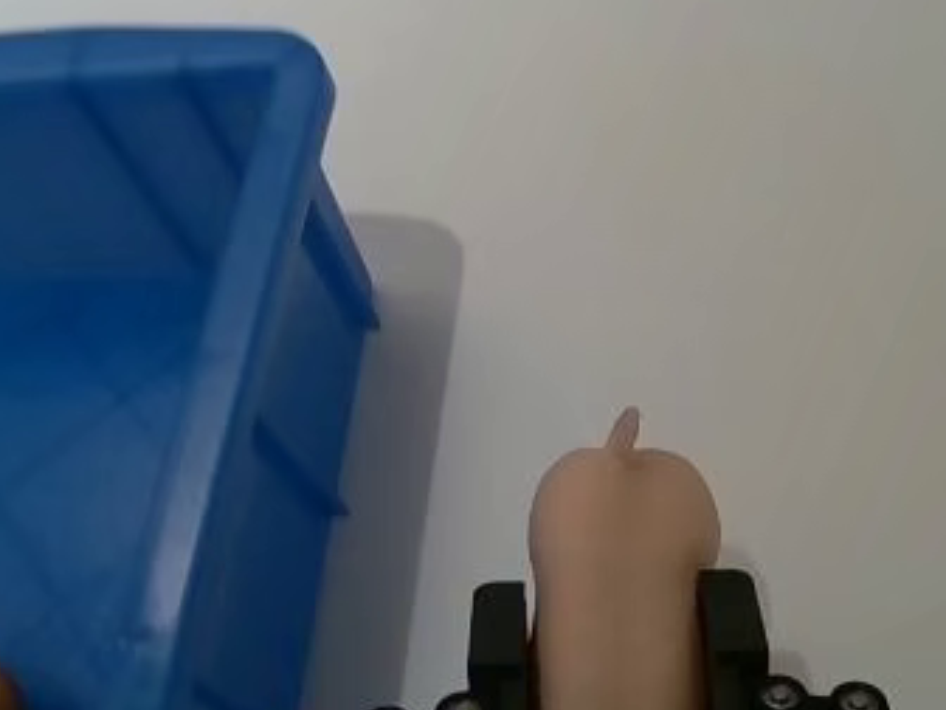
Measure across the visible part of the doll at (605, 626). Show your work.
Physical size ≈ 2.3 cm
Endpoints: (537, 628), (697, 625)
Size in pixels = √((697 - 537)² + (628 - 625)²) = 160 px
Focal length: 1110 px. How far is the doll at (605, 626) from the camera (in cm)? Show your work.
Depth = focal length · physical size / size in pixels = 1110 · 2.3 / 160 = 16.0 cm
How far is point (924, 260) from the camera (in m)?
0.261
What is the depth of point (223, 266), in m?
0.190
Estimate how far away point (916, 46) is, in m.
0.296
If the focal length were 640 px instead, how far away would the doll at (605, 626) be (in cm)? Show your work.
Depth = focal length · physical size / size in pixels = 640 · 2.3 / 160 = 9.2 cm
